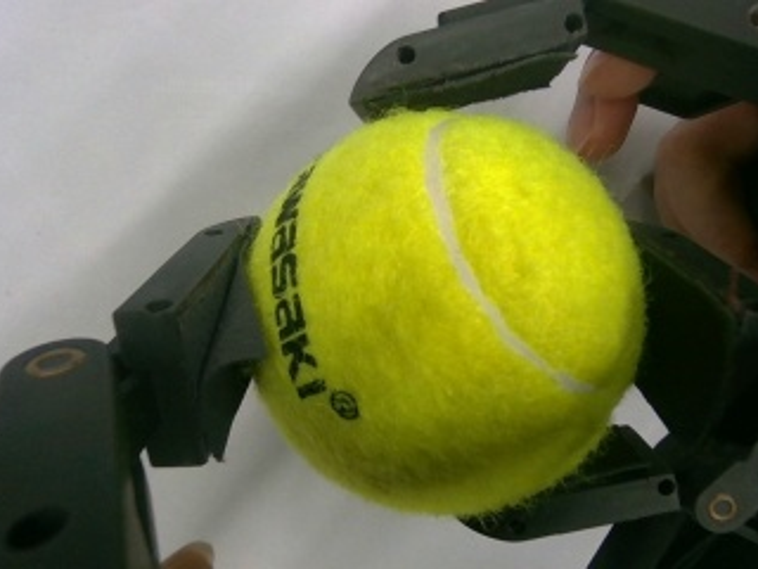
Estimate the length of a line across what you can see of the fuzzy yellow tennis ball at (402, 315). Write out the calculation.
Physical size: about 5.1 cm
Edges: (264, 327), (642, 295)
Apparent size = sqrt((642 - 264)^2 + (327 - 295)^2) = 379 px
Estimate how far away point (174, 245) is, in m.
0.143
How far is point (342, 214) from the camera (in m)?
0.064
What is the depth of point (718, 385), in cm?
6.9
